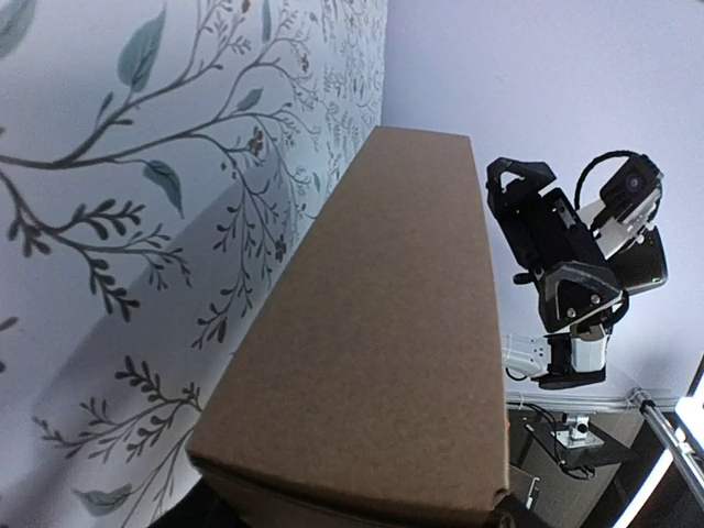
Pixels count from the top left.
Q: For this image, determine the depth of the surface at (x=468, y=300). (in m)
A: 0.08
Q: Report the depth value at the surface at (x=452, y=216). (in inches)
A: 4
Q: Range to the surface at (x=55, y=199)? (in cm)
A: 7
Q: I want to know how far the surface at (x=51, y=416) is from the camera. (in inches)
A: 3
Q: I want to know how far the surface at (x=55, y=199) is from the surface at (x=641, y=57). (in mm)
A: 940
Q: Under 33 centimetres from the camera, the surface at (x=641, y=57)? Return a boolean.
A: False
